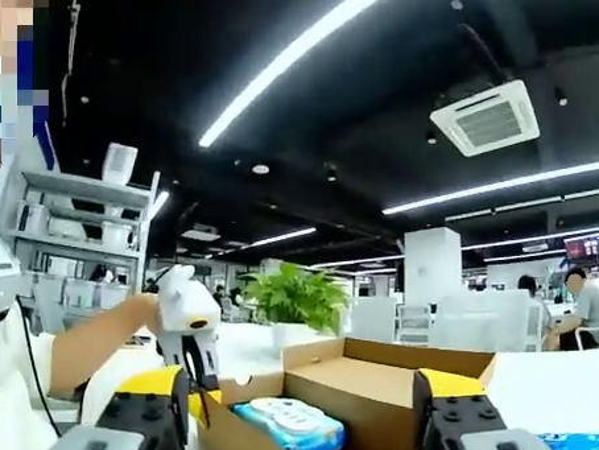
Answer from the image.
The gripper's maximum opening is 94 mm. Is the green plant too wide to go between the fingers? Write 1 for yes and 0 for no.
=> 1
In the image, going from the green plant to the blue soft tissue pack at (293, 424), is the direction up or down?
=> Down.
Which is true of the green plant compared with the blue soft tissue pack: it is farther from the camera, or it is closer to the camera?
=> Farther.
